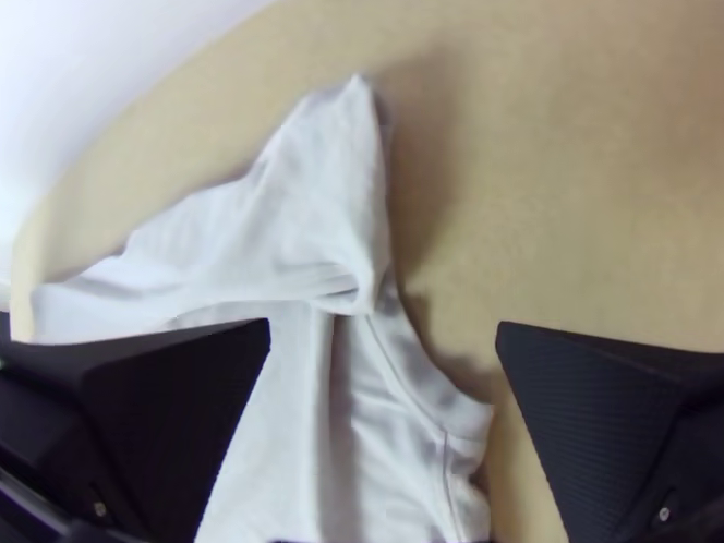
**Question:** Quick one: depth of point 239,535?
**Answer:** 22.9 cm

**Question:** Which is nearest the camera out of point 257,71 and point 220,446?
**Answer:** Point 220,446

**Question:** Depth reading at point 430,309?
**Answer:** 19.5 cm

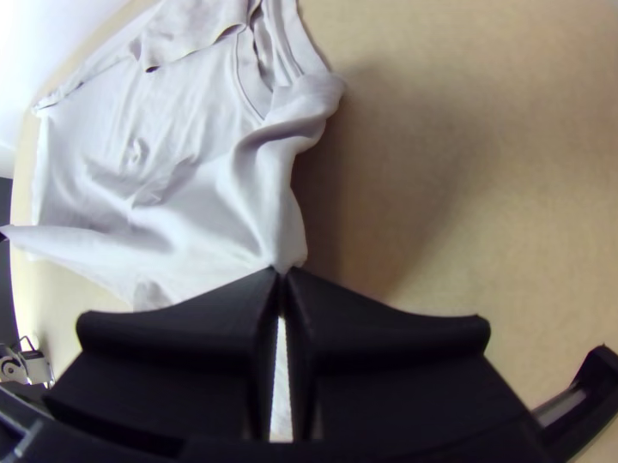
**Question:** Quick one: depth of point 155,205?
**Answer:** 21.1 cm

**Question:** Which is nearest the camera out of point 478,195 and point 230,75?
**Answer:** Point 478,195

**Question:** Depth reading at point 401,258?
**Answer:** 17.6 cm

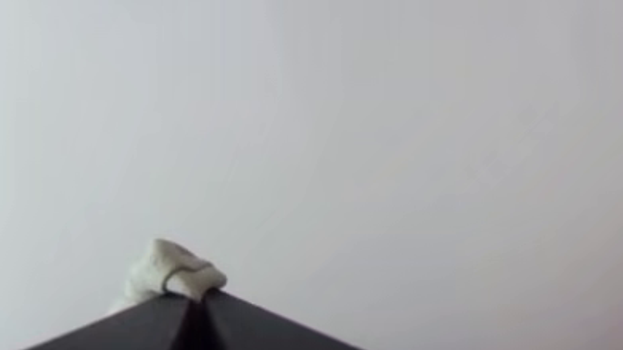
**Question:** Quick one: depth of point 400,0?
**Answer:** 41.7 cm

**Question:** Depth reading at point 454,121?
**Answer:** 42.0 cm

